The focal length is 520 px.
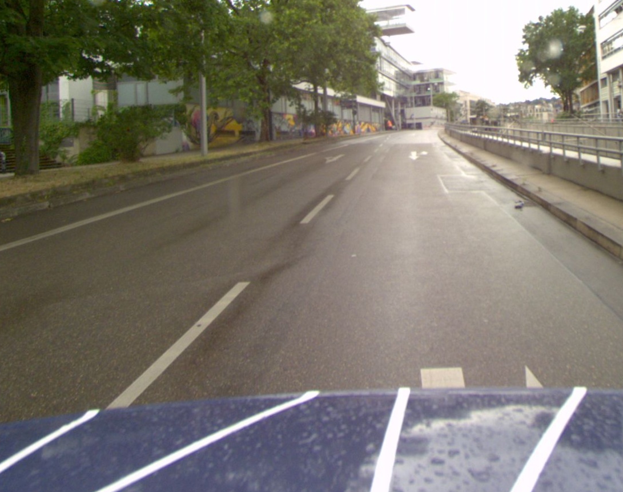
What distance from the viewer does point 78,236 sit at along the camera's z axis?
951 centimetres

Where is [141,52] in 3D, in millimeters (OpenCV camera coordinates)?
(-5266, -6111, 16678)

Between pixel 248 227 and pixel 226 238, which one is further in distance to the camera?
pixel 248 227

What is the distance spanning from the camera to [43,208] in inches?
472

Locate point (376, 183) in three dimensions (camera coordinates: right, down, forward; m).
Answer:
(1.76, -1.62, 13.60)

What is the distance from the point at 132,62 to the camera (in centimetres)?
1732

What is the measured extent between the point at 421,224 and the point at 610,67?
183ft

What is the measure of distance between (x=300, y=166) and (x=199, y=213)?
9.93 m

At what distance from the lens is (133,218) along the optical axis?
430 inches

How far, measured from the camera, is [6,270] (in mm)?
7685

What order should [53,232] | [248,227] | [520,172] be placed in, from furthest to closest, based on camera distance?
[520,172]
[53,232]
[248,227]

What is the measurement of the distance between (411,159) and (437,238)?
45.1 feet

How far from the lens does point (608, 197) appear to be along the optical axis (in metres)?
7.70

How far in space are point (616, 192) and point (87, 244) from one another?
821 cm

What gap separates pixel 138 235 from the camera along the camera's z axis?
9.22 m

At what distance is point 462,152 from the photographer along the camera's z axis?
70.5ft

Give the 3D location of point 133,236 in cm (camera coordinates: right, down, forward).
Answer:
(-275, -24, 920)

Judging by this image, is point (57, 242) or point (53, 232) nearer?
point (57, 242)

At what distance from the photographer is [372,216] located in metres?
9.25

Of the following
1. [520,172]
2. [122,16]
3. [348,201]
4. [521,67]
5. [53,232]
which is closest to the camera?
[53,232]

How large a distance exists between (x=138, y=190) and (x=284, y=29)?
12639 millimetres

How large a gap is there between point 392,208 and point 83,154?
73.4 feet

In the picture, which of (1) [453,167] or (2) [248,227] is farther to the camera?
(1) [453,167]
